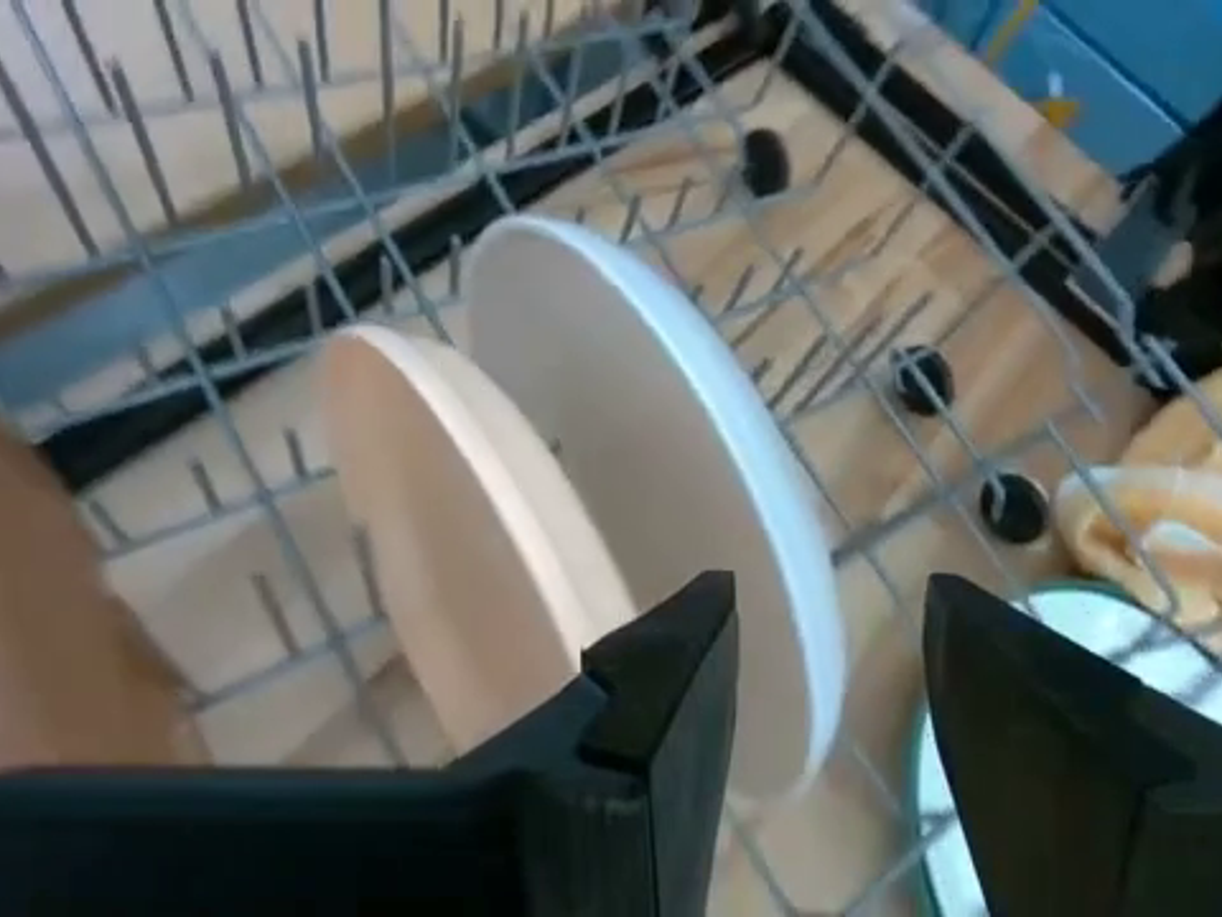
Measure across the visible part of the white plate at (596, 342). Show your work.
Real size ≈ 14.7 cm
Edge pixels: (521, 217), (832, 737)
Size in the image = √((832 − 521)² + (737 − 217)²) = 606 px
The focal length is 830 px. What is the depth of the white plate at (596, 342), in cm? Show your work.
Depth = focal length × real size / size in the image = 830 × 14.7 / 606 = 20.1 cm
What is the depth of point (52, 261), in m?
0.367
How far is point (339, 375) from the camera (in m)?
0.213
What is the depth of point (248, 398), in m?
0.373
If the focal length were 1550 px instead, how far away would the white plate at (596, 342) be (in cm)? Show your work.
Depth = focal length × real size / size in the image = 1550 × 14.7 / 606 = 37.6 cm
